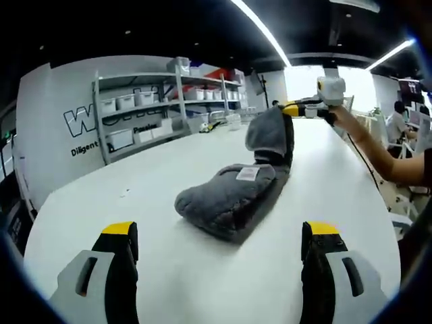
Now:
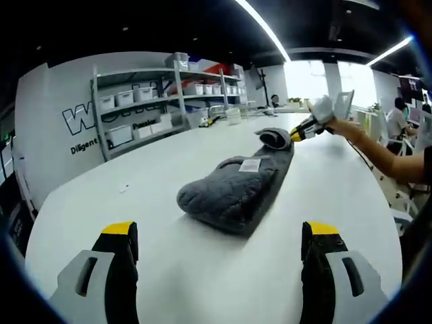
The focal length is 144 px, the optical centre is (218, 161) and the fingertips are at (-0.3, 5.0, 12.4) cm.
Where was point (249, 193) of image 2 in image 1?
[242, 201]
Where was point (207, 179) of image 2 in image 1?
[205, 186]
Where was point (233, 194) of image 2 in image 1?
[227, 202]
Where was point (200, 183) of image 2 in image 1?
[196, 190]
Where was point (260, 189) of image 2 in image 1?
[254, 197]
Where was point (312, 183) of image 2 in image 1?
[310, 191]
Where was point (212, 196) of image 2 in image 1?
[207, 203]
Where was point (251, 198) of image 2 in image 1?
[244, 206]
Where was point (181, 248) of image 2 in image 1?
[179, 252]
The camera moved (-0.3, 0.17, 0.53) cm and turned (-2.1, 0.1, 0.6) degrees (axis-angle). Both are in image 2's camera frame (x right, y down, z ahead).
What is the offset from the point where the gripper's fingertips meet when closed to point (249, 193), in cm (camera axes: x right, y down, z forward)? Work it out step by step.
In image 1: (242, 201)
Lens distortion: small
With the camera's turn undone = (242, 201) rotated by (2.1, -0.1, -0.6) degrees = (242, 195)
Shift in x = 242 − 249 = -7 px, too small to triangulate
Estimated depth ≈ 16.8 cm
Right of the camera = (x − centre x) × depth ÷ focal length = (249 − 218) × 16.8 ÷ 144 = 3.6 cm
Down from the camera = (y − centre y) × depth ÷ focal length = (193 − 161) × 16.8 ÷ 144 = 3.7 cm
From the fingertips = (right, down, depth) − fingertips = (3.6, 3.7, 16.8) − (-0.3, 5.0, 12.4) = (3.9, -1.3, 4.4) cm
Between the fingers? no
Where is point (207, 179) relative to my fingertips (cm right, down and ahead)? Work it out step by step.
In image 1: (205, 186)
Lens distortion: small
With the camera's turn undone = (205, 186) rotated by (2.1, -0.1, -0.6) degrees = (205, 181)
Shift in x = 205 − 207 = -2 px, too small to triangulate
Estimated depth ≈ 21.6 cm
Right of the camera = (x − centre x) × depth ÷ focal length = (207 − 218) × 21.6 ÷ 144 = -1.7 cm
Down from the camera = (y − centre y) × depth ÷ focal length = (179 − 161) × 21.6 ÷ 144 = 2.7 cm
From the fingertips = (right, down, depth) − fingertips = (-1.7, 2.7, 21.6) − (-0.3, 5.0, 12.4) = (-1.4, -2.3, 9.2) cm
Between the fingers? no
